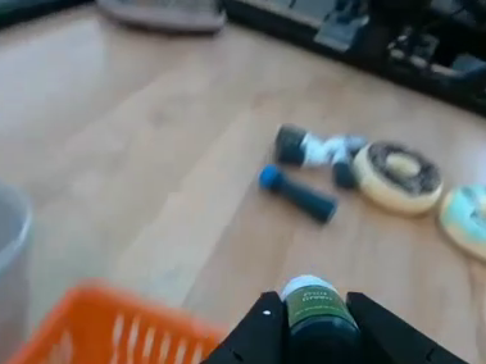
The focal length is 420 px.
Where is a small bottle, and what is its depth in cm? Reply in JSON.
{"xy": [318, 336], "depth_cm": 8.1}
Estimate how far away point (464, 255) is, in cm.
34.4
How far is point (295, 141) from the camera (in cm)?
36.8
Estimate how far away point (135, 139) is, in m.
0.34
